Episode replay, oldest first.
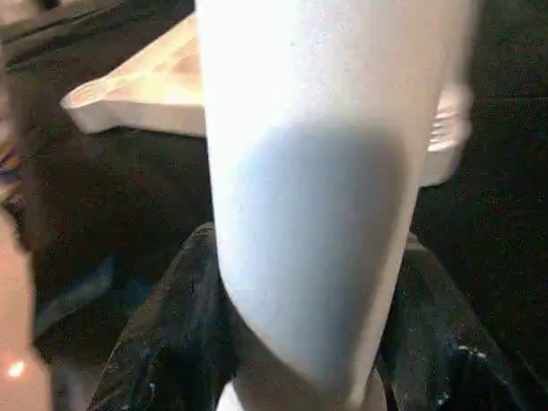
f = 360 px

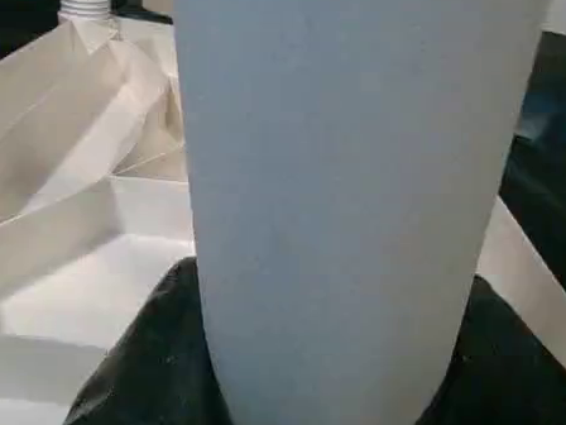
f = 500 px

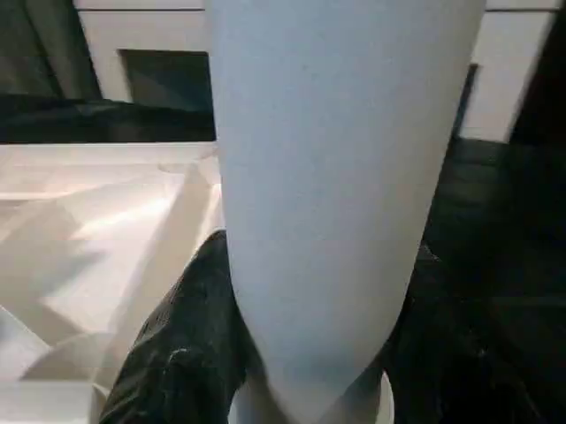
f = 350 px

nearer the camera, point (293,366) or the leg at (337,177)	The leg at (337,177).
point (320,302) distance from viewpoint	6.1 centimetres.
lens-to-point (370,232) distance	5.5 centimetres.
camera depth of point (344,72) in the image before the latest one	4.5 centimetres.
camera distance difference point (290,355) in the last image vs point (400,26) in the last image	2.8 centimetres.
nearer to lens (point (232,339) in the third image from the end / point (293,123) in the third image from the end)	Point (293,123) in the third image from the end.
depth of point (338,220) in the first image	6.2 centimetres.
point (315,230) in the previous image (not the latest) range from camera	5.2 centimetres.
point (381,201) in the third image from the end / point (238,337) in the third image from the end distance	4.5 centimetres.
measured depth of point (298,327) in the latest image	6.4 centimetres.
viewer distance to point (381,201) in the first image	6.2 centimetres.
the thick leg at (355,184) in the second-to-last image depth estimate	4.9 centimetres.
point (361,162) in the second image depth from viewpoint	4.8 centimetres.
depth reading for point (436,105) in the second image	4.7 centimetres.
